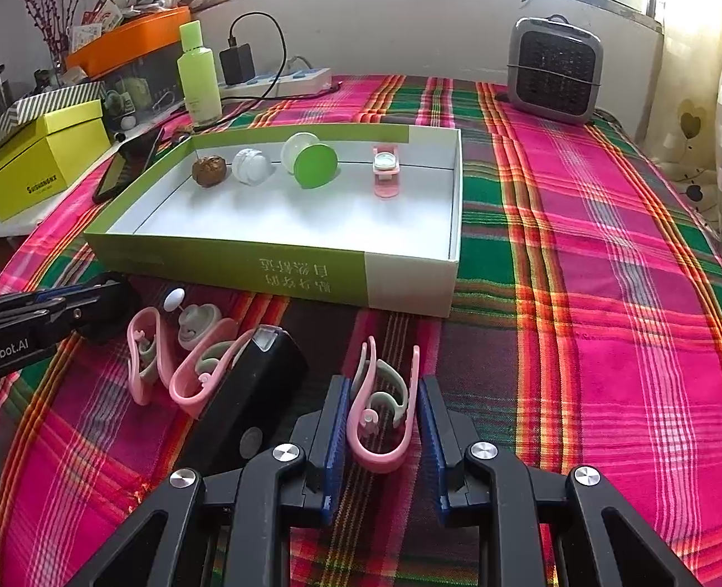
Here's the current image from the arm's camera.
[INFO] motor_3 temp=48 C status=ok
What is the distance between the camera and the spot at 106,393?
About 14.1 centimeters.
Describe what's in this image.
A gripper holds a pink clip over a plaid cloth, with more clips lying to the left, a shallow green and white box of small items behind, and assorted things at the back.
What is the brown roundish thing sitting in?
It's in the shallow green and white box.
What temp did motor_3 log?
48 C
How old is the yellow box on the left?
Can't tell its age from a photo.
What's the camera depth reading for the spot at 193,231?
About 22.2 centimeters.
